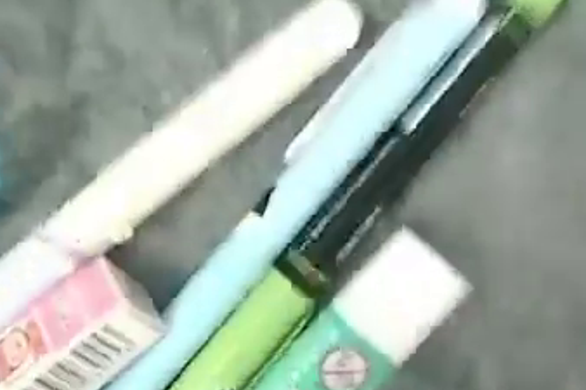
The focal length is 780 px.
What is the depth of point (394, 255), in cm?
15.9
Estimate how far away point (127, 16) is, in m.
0.16
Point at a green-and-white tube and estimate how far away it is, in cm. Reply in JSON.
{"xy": [335, 370], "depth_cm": 15.9}
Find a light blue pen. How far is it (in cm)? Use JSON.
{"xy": [292, 214], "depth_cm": 16.0}
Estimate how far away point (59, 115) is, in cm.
16.2
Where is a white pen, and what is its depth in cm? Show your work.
Position in the image: (85, 229)
Edge pixels: (66, 201), (107, 251)
Size in pixels = √((107 − 66)² + (251 − 201)²) = 65 px
Actual size ≈ 1.3 cm
Depth = focal length × actual size ÷ size in pixels = 780 × 1.3 ÷ 65 = 15.6 cm
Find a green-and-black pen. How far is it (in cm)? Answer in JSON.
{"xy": [430, 125], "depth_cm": 16.0}
